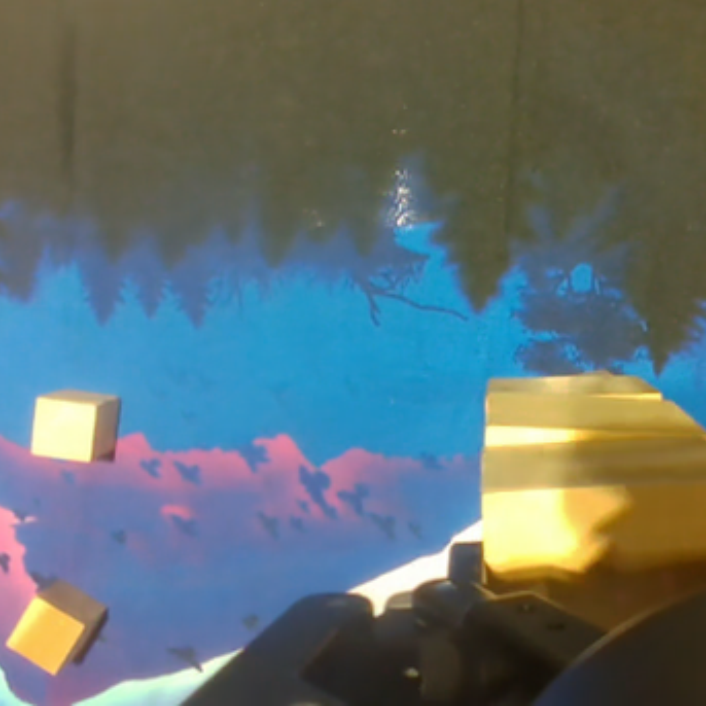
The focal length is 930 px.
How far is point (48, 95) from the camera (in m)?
0.478
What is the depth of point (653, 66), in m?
0.472
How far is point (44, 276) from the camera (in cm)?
48.4
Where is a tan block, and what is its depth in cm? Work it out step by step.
Location: (62, 620)
Edge pixels: (26, 608), (87, 646)
Apparent span = sqrt((87 - 26)**2 + (646 - 608)**2) = 72 px
Actual span ~ 3.6 cm
Depth = focal length * actual span / apparent span = 930 * 3.6 / 72 = 46.5 cm
